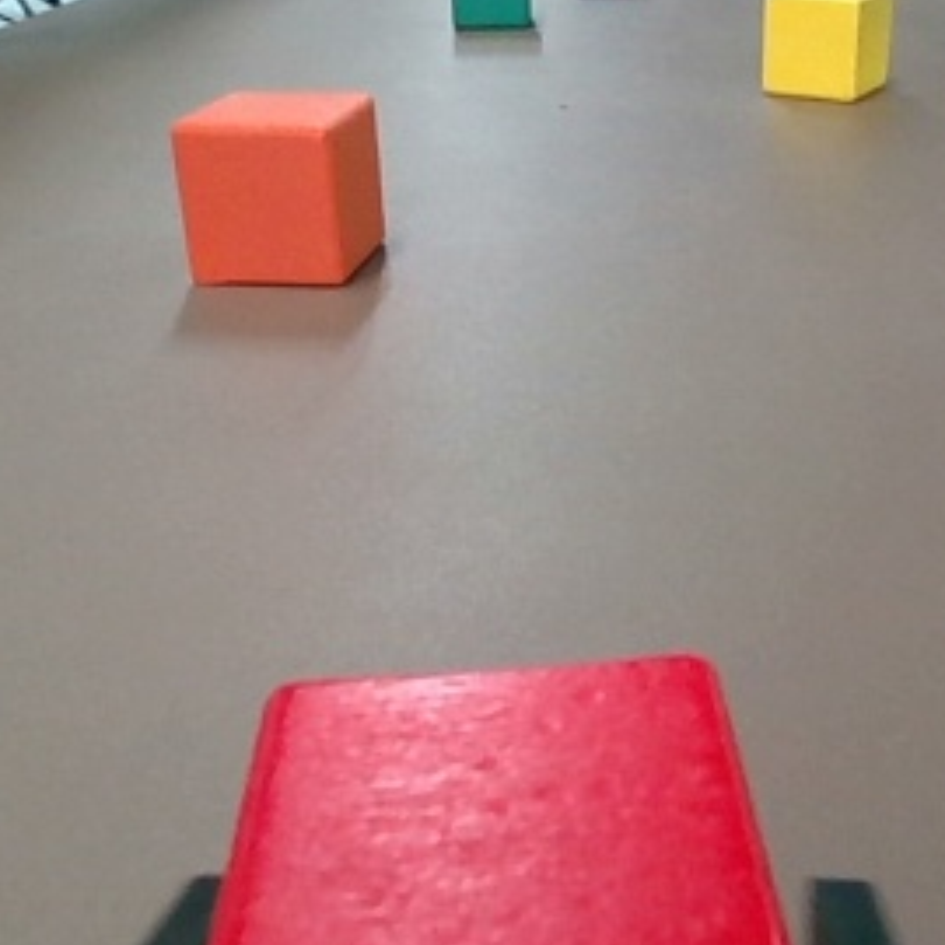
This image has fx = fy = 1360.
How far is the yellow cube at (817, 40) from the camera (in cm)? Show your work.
True size ≈ 6.3 cm
Endpoints: (764, 40), (890, 40)
Size in the image = 890 - 764 = 126 px
Depth = focal length · true size / size in the image = 1360 · 6.3 / 126 = 68.0 cm
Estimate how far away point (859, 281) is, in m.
0.42
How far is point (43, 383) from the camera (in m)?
0.35
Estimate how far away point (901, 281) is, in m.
0.42
